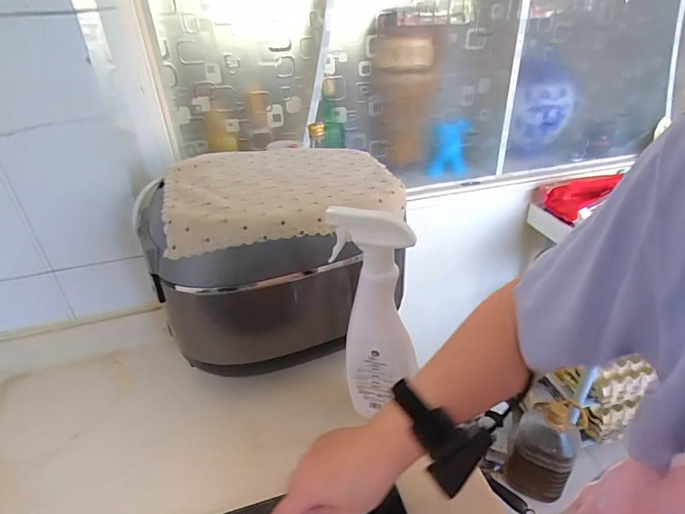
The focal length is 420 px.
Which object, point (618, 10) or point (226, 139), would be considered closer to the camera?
point (226, 139)

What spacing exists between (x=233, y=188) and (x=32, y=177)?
24.3 cm

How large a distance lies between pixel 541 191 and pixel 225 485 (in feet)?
3.43

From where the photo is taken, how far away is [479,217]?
1.15 meters

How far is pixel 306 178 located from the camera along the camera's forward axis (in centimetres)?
55.7

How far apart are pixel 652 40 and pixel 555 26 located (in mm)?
303

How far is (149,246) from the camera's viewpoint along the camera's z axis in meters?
0.48

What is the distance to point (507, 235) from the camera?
47.41 inches

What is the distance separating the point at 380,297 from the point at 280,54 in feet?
1.87

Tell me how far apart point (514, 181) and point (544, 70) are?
10.85 inches

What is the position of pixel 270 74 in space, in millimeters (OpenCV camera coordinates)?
(-143, -359, 827)

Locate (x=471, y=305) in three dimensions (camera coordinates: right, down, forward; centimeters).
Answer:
(39.3, 14.8, 127.8)

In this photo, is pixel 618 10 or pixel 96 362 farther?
pixel 618 10

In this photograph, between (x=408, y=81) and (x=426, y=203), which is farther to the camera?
(x=426, y=203)

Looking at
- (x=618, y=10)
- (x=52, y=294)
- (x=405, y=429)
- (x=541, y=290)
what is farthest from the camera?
(x=618, y=10)

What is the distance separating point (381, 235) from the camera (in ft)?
1.34

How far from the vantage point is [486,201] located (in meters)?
1.13

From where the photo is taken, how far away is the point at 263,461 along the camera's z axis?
48.8 cm

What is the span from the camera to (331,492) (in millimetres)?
359

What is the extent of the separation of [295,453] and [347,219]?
0.28 meters

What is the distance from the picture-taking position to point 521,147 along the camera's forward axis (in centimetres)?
112.0

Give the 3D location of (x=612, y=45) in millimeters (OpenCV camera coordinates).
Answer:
(666, -522, 1036)

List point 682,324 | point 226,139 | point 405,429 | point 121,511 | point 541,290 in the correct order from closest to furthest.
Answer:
point 682,324 → point 541,290 → point 405,429 → point 121,511 → point 226,139
